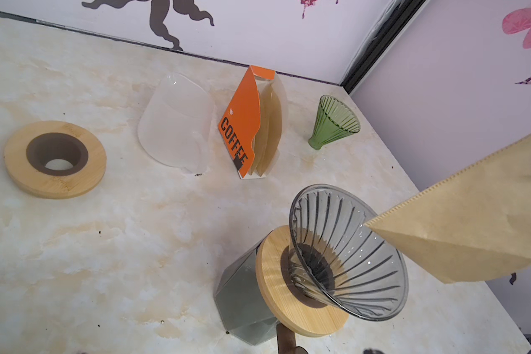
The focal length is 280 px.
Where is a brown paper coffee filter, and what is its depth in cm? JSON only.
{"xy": [482, 223], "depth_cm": 16.6}
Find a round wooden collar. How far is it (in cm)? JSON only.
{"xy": [311, 318], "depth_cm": 23.9}
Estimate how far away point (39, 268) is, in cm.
27.5
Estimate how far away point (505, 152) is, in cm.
15.8
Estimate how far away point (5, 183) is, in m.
0.303
